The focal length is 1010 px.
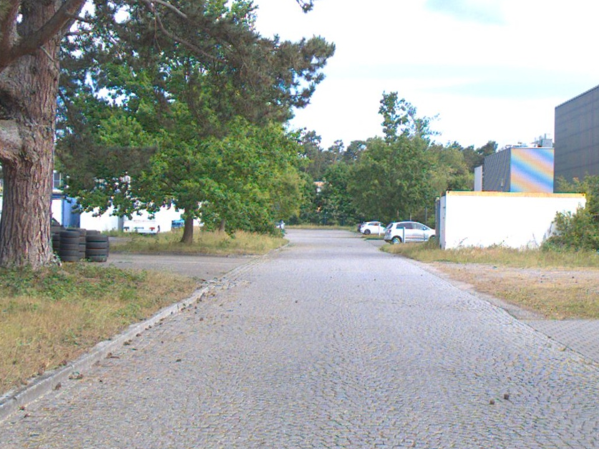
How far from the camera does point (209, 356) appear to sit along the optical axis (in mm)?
11650

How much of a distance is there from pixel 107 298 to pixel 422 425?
9519 millimetres

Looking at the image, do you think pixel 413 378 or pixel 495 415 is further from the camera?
pixel 413 378

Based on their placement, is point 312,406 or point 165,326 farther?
point 165,326

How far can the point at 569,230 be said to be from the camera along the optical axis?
43.2 metres

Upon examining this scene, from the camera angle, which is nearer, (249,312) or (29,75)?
(249,312)

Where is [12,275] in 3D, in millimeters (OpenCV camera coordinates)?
(-4831, 825, 17129)

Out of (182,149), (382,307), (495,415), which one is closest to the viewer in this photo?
(495,415)

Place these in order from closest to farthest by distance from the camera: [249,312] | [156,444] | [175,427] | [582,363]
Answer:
[156,444]
[175,427]
[582,363]
[249,312]

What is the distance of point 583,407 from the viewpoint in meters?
8.74

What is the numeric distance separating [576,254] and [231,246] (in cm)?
1549

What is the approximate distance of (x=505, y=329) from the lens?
14.9 meters

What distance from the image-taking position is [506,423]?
7917mm

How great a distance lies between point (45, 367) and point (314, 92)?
16.4 meters

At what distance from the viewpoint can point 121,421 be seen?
313 inches

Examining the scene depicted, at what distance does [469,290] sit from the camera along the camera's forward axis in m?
23.8

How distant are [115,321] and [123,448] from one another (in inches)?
269

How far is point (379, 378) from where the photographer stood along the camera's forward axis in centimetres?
1018

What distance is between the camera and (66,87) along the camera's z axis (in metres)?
23.5

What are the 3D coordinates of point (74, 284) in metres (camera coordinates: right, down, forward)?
(-3.99, 1.03, 18.02)

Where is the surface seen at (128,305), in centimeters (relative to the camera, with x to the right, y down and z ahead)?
(-274, 124, 1627)

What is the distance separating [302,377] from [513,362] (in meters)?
2.73

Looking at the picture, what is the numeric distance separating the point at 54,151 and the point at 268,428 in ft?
42.1
